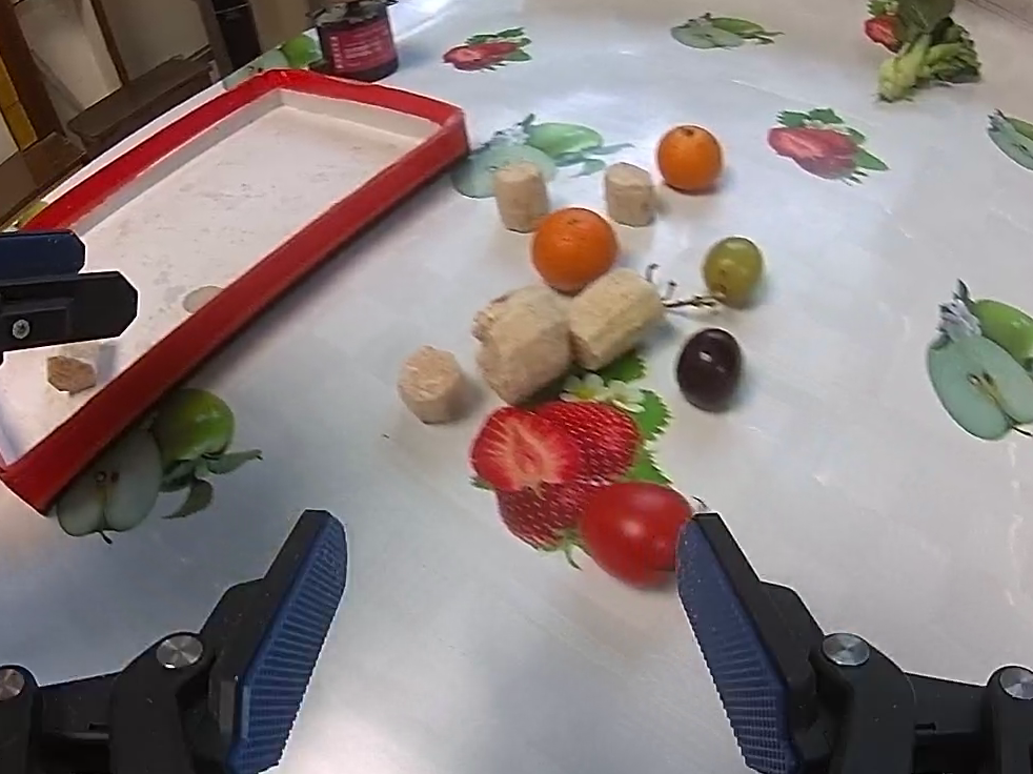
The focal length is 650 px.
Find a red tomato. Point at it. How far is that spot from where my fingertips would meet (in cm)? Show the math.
Where the fingertips would meet: at (512, 534), depth ≈ 12.9 cm
Red tomato: at (633, 522), depth ≈ 17.9 cm
Forward = object depth − fingertip depth = 17.9 − 12.9 = 5.0 cm
Right of the fingertips ≈ 3.5 cm
Down from the fingertips ≈ 1.1 cm
Distance = √(forward² + right² + down²) = √(5.0² + 3.5² + 1.1²) = 6.2 cm
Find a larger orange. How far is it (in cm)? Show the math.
Pixel: (574, 246)
Edge pixels: (536, 270), (608, 223)
Span in the image = √((608 − 536)² + (270 − 223)²) = 86 px
True span ≈ 3.6 cm
Distance from the camera = focal length × true span ÷ span in the image = 650 × 3.6 ÷ 86 = 27.2 cm
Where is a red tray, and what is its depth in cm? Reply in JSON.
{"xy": [37, 469], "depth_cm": 20.9}
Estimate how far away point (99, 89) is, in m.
1.766
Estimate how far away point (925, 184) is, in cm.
31.1
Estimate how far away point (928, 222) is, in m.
0.289
